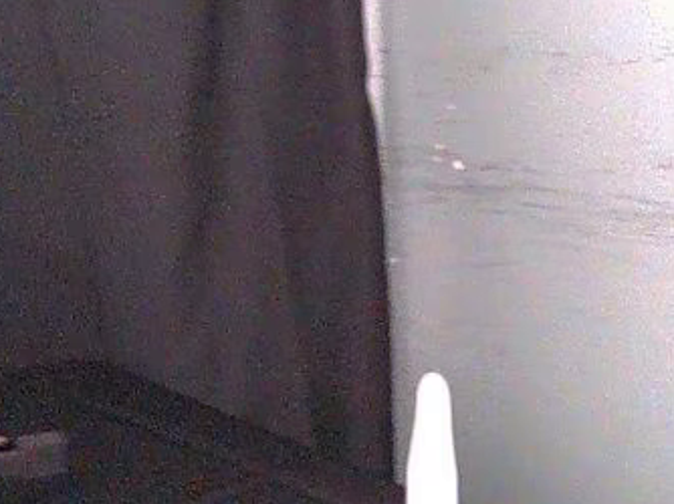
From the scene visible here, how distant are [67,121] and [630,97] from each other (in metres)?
0.511

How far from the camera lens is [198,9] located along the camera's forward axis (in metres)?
0.778

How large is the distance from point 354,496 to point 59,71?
471mm

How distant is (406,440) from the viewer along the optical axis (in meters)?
0.934

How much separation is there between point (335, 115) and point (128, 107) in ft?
0.682

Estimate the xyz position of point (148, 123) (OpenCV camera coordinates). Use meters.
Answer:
(-0.184, -0.125, 0.785)

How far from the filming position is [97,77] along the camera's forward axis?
754 mm

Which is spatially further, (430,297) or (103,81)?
(430,297)

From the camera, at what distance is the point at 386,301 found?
0.877 meters

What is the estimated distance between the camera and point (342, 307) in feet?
2.856

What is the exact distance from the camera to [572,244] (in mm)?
743

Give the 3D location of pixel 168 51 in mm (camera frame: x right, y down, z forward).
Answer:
(-162, -194, 776)

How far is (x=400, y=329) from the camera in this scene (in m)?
0.910

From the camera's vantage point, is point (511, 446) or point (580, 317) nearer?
point (580, 317)

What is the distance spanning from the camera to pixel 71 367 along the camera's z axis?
791 mm

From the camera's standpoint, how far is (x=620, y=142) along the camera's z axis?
0.693m

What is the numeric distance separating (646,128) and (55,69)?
0.531 meters

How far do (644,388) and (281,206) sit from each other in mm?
408

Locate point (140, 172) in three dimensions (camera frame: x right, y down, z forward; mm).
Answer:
(-194, -79, 796)

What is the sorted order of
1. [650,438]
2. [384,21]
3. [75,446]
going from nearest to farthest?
[75,446], [650,438], [384,21]

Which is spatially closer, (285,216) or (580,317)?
(580,317)

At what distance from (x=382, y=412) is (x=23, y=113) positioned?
485 millimetres

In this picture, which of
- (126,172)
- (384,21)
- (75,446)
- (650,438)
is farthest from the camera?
(384,21)
